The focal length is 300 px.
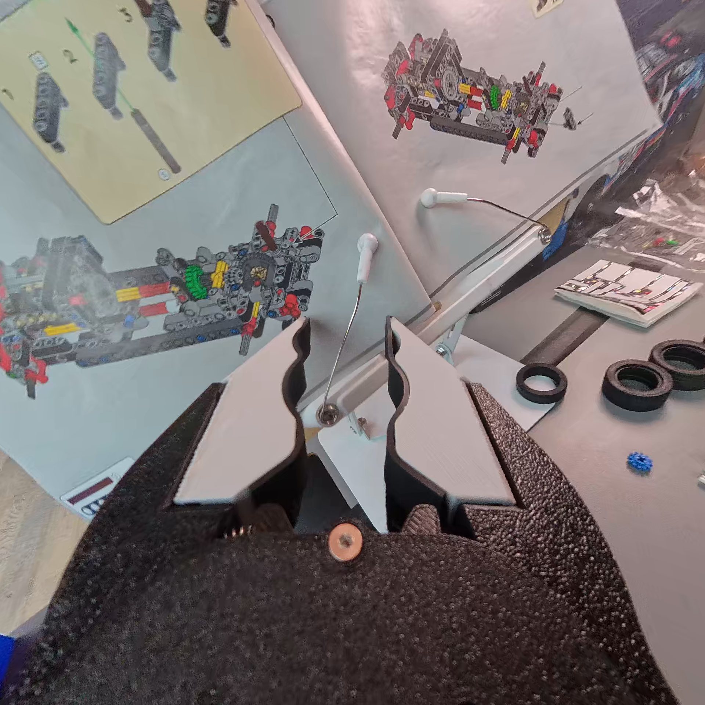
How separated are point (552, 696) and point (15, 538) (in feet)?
7.46

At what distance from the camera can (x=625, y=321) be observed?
12.67 inches

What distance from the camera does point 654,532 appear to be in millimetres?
201

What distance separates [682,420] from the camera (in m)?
0.24

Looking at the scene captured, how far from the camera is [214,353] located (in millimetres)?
144

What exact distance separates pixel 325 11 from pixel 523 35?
143mm

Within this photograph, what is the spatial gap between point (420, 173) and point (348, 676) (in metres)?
0.21

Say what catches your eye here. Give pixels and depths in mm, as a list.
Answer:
- blue gear (639, 462): 225 mm
- open instruction booklet (213, 237): 134 mm

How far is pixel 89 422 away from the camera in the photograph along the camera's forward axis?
0.14m

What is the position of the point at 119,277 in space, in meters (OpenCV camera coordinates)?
(-0.101, -0.033, 0.129)

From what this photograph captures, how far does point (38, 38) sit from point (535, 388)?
387mm

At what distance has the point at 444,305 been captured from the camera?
18.3 centimetres

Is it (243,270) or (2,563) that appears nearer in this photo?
(243,270)

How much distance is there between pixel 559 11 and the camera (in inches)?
8.18

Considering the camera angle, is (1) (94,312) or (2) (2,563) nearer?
(1) (94,312)

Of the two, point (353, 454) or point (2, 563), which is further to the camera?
point (2, 563)

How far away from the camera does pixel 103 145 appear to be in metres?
0.12

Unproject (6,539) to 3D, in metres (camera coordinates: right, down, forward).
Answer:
(-1.667, 0.902, 1.423)
